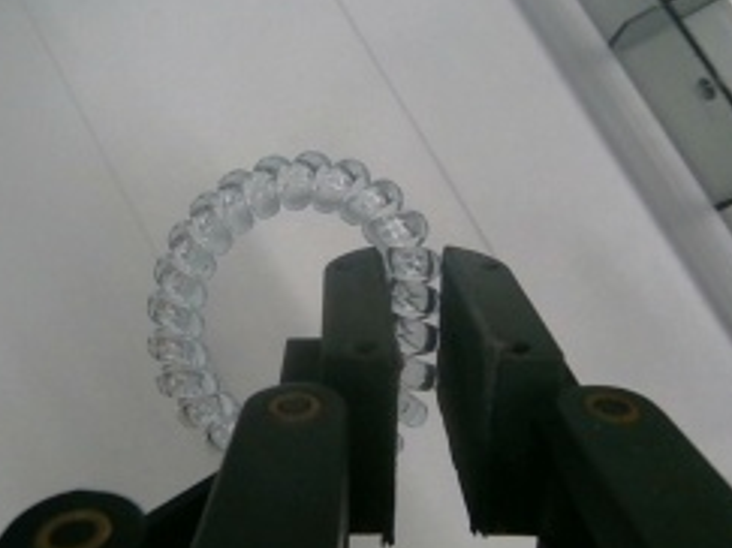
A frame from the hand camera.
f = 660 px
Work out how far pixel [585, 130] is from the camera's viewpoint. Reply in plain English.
21.0 cm from the camera.
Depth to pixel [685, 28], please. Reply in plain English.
It's about 16.7 cm away.
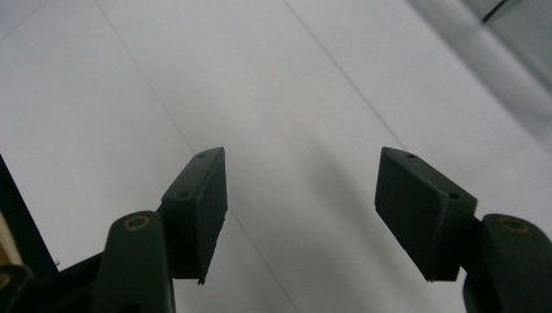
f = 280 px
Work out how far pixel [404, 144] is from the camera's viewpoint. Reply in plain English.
14.4 cm from the camera.
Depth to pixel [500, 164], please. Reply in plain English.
It's about 13.7 cm away.
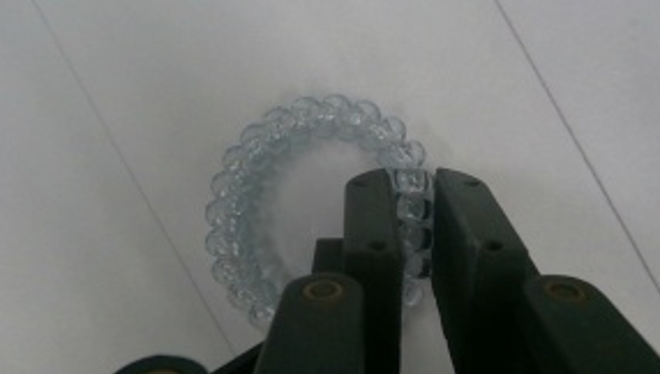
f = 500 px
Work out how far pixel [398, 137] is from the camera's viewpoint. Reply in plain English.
9.9 cm from the camera.
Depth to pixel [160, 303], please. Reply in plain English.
It's about 12.3 cm away.
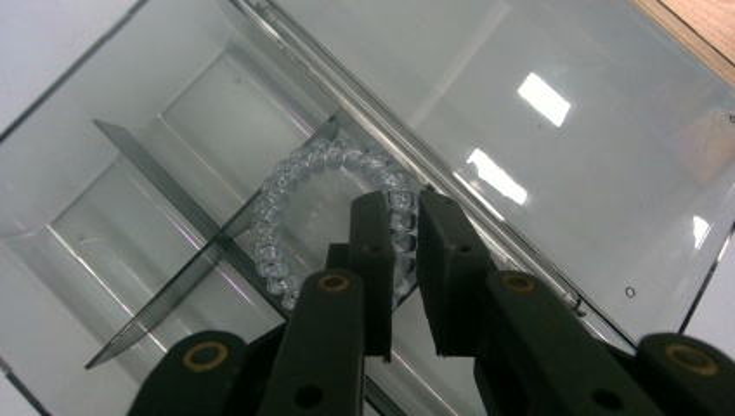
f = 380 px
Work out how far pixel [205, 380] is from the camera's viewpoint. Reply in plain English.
5.3 cm from the camera.
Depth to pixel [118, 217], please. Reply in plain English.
It's about 15.2 cm away.
